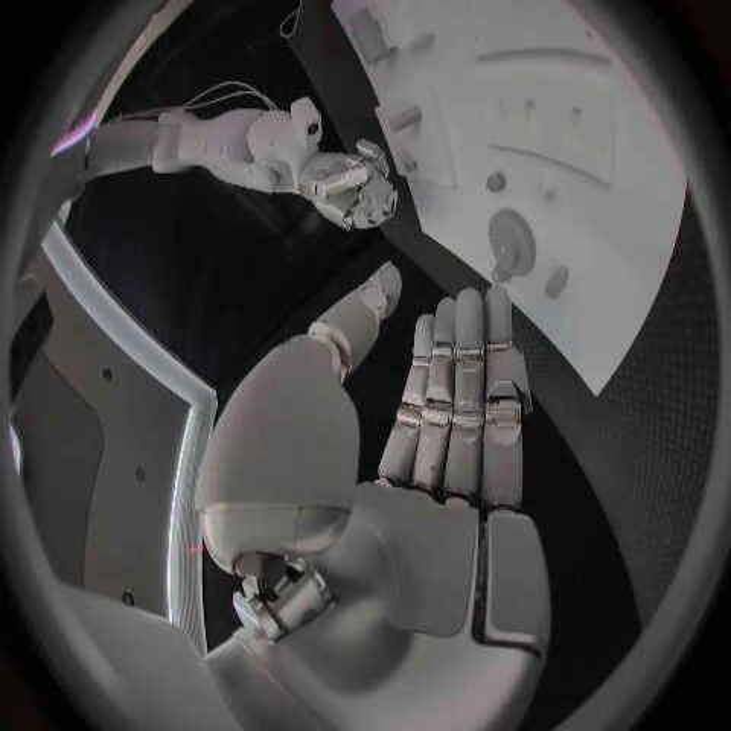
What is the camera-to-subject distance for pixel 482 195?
7.42 inches

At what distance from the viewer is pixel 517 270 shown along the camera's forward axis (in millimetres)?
179

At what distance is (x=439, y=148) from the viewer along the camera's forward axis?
0.193 m

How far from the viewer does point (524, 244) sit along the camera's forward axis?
0.154 meters

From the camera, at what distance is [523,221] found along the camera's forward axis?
150mm

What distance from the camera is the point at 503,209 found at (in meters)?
0.165

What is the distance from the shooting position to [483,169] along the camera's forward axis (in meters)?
0.160

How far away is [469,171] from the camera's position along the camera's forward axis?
18.1 cm
